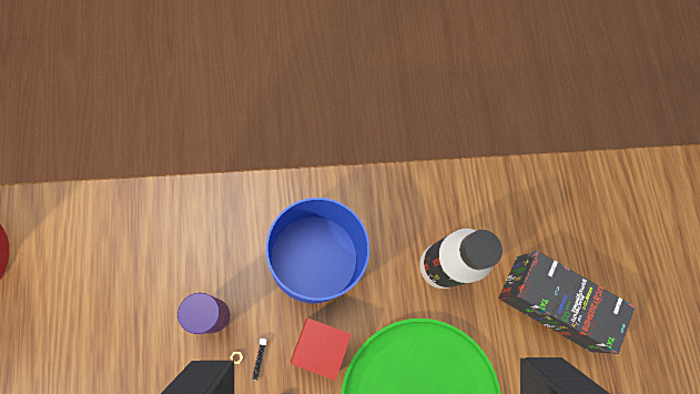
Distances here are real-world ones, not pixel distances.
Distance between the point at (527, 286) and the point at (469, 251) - 10.1cm
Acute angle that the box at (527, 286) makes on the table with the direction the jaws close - 29 degrees
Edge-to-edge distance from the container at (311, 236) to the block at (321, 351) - 1.4cm
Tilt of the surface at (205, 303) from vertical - 90 degrees
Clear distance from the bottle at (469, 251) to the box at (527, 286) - 4.1cm
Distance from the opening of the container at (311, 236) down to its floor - 6.1cm
